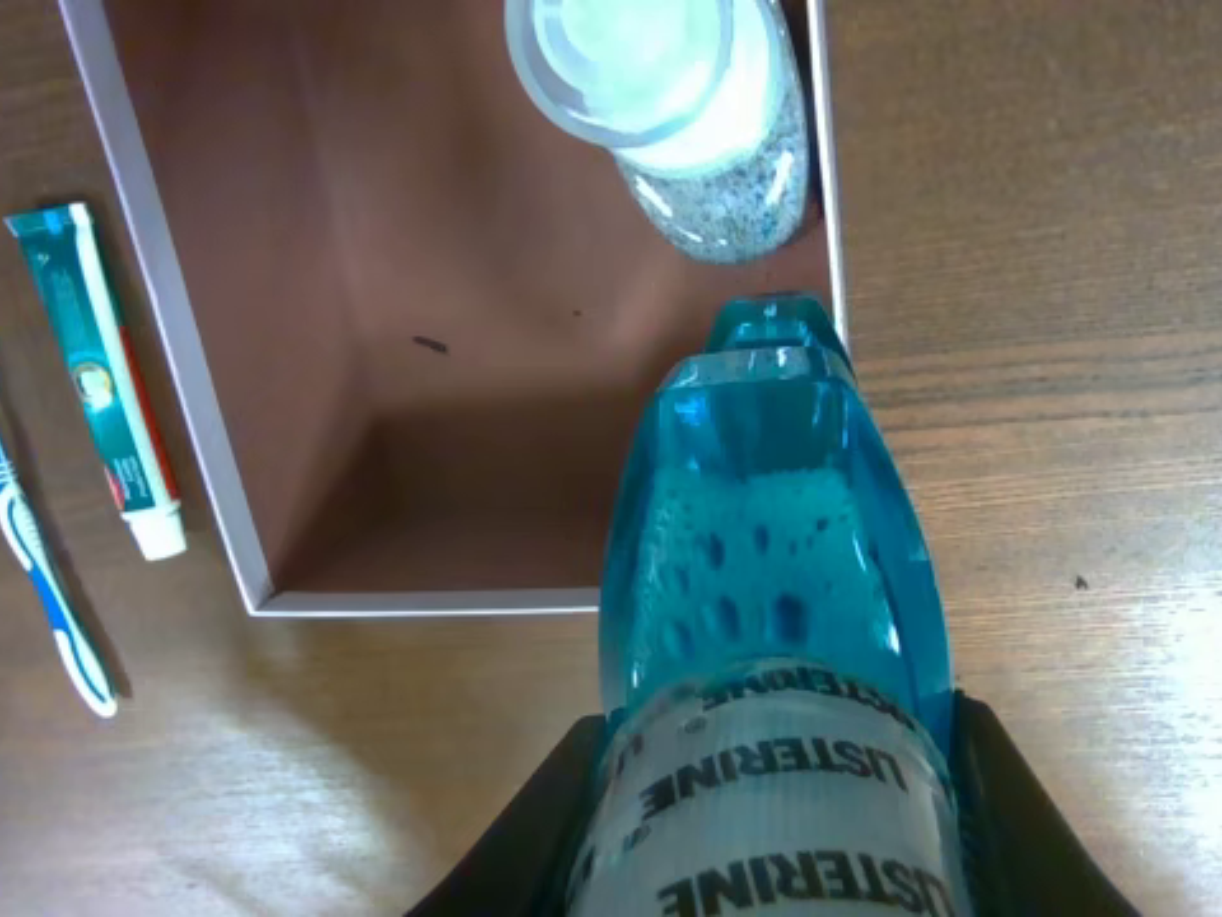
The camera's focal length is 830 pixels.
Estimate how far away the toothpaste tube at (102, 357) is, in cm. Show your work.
True span ≈ 14.5 cm
Edges: (44, 209), (178, 550)
Span in the image = sqrt((178 - 44)^2 + (550 - 209)^2) = 366 px
Depth = focal length * true span / span in the image = 830 * 14.5 / 366 = 32.9 cm
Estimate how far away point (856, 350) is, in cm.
29.7
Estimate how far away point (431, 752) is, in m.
0.382
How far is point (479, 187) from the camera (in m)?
0.300
